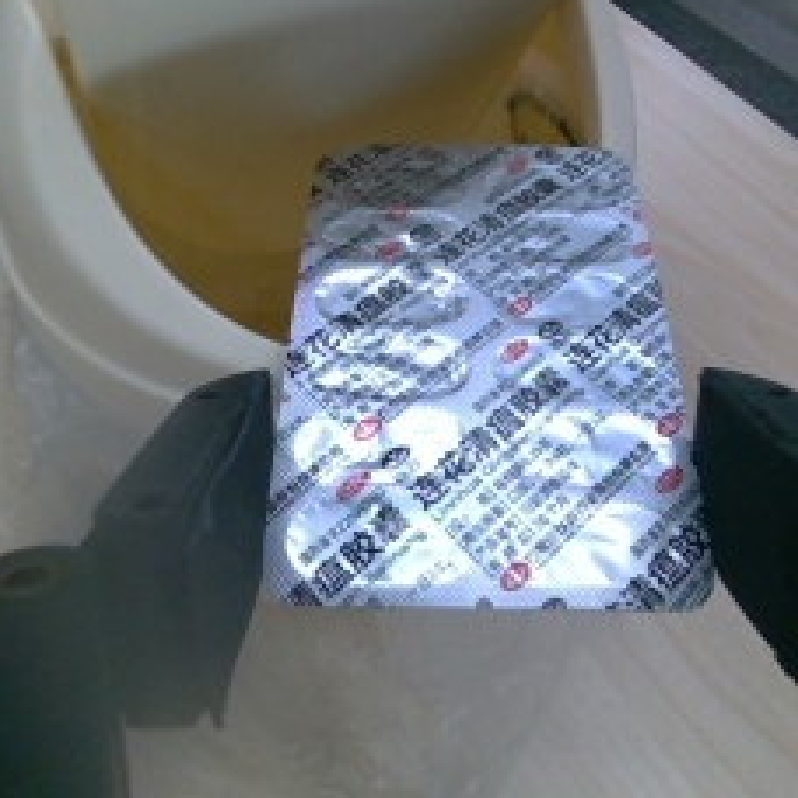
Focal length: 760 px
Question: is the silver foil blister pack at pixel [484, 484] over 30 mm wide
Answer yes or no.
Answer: Yes

